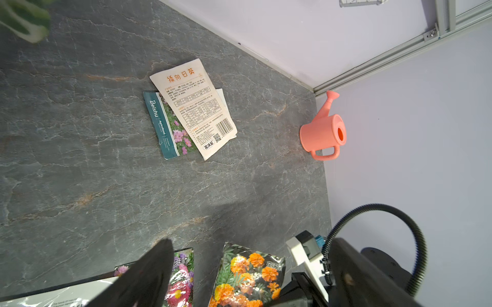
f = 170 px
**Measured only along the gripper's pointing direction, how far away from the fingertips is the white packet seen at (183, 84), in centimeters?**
29.7 centimeters

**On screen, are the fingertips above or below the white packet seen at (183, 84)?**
below

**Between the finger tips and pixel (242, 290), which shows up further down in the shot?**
pixel (242, 290)

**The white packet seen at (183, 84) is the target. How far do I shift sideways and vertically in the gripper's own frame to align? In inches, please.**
5.0 inches left / 1.7 inches up

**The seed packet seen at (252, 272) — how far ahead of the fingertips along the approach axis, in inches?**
3.9 inches

